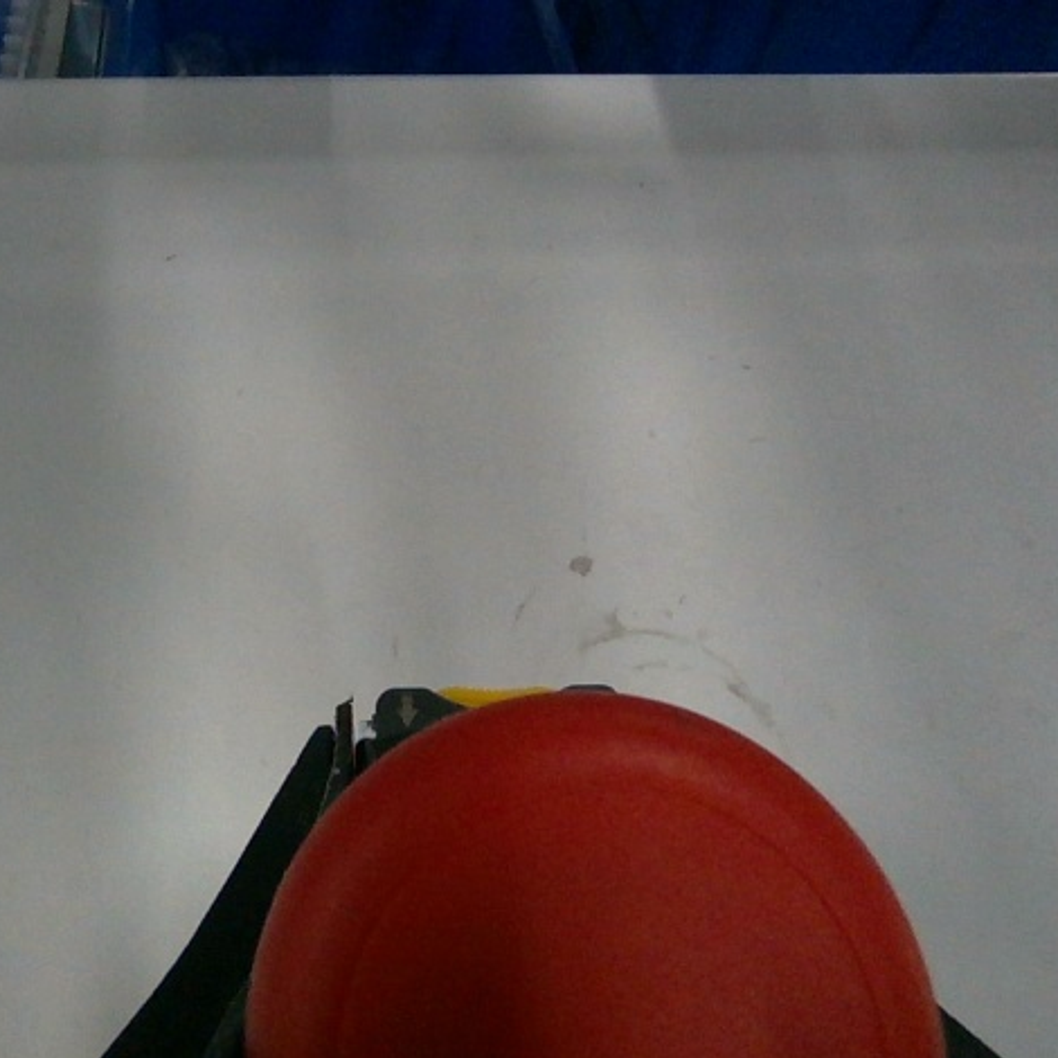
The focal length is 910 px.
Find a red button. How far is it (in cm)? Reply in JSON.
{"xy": [584, 903], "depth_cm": 5.9}
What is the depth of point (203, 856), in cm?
19.3
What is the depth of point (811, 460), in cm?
24.2
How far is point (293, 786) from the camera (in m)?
0.09
